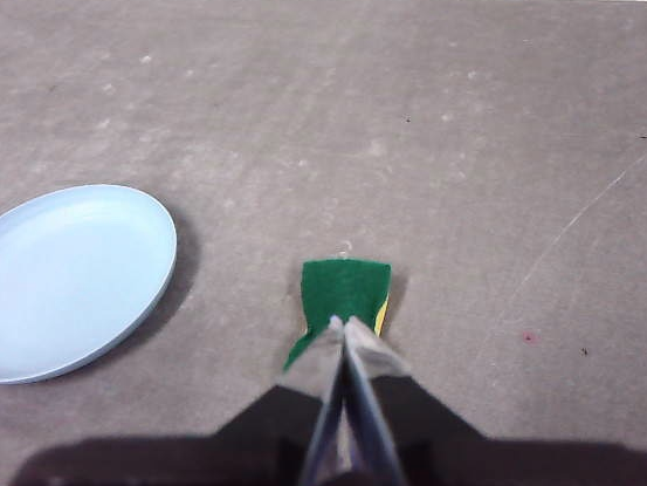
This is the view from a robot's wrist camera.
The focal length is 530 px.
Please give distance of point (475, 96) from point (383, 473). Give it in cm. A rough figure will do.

55

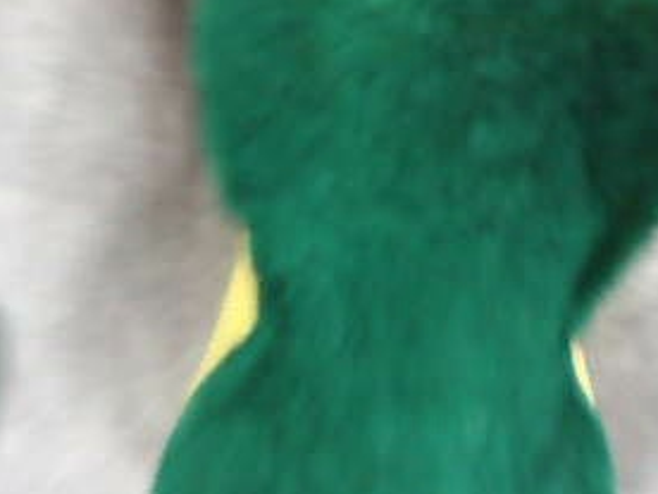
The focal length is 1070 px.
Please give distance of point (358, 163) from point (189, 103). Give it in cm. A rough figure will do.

4

